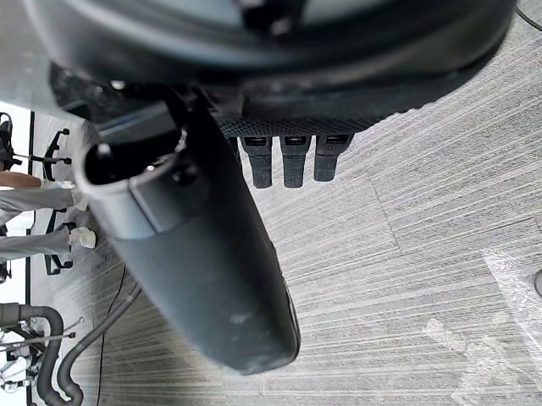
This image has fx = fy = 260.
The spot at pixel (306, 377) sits 74.5 centimeters from the camera.
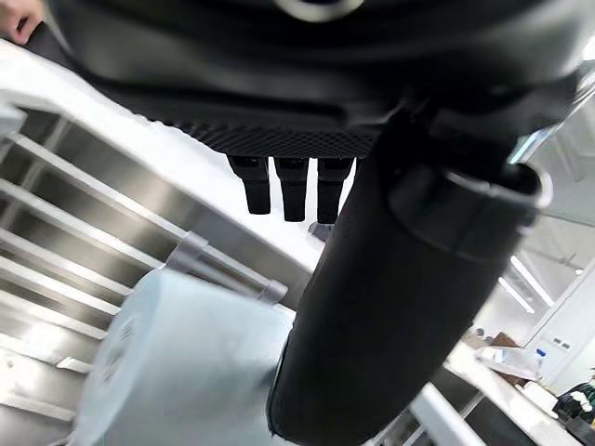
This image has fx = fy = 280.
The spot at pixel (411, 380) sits 6.7 centimeters from the camera.
